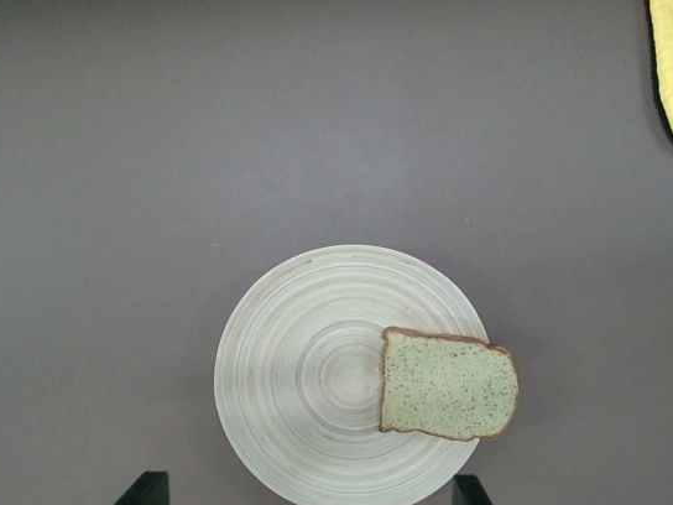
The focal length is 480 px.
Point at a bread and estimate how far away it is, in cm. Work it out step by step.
Pixel: (450, 386)
Edges: (384, 378), (516, 394)
Size in the image = √((516 − 384)² + (394 − 378)²) = 133 px
Real size ≈ 13.6 cm
Distance from the camera = focal length × real size ÷ size in the image = 480 × 13.6 ÷ 133 = 49.1 cm
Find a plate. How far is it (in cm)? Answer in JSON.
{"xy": [298, 362], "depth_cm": 53.9}
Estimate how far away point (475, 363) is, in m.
0.492
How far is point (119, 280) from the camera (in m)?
0.540
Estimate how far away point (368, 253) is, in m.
0.500
